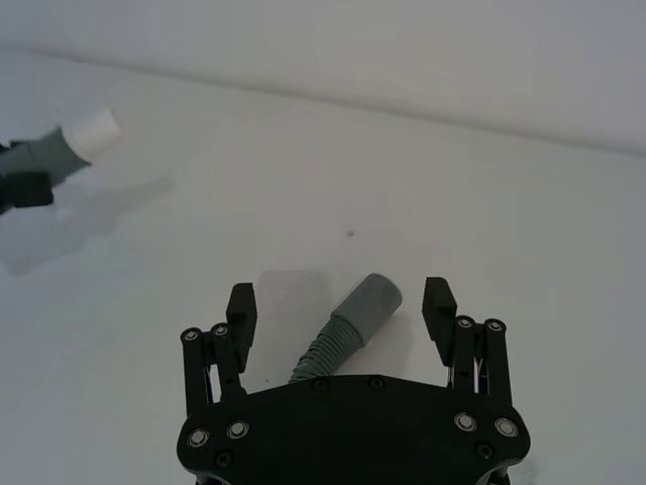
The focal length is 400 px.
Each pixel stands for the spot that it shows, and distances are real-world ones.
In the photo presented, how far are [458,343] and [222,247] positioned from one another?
21.8cm

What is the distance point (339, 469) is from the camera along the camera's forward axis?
0.094 metres

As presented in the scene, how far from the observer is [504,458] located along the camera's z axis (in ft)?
0.312

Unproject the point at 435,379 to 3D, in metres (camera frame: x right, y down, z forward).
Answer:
(0.072, 0.085, 0.247)

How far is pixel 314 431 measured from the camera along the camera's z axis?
0.103 meters

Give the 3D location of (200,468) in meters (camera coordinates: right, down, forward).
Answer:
(-0.029, 0.055, 0.095)

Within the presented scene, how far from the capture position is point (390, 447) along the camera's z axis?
0.324 feet

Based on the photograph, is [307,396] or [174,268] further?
[174,268]

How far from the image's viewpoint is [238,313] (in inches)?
6.36

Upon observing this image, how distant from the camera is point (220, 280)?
0.980ft

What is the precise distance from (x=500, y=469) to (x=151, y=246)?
11.52 inches

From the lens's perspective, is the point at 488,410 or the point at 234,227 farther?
the point at 234,227

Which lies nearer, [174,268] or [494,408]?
[494,408]

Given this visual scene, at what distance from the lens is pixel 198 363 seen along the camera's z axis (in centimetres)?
14.2

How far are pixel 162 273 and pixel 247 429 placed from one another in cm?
22.7

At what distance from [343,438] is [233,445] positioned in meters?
0.028

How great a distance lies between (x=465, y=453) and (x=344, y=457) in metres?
0.029

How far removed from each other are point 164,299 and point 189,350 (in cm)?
15.9

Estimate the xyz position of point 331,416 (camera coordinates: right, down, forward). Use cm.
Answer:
(0.3, 4.7, 10.6)

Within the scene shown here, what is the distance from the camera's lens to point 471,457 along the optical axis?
0.095 metres

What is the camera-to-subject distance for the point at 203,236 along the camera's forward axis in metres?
0.325
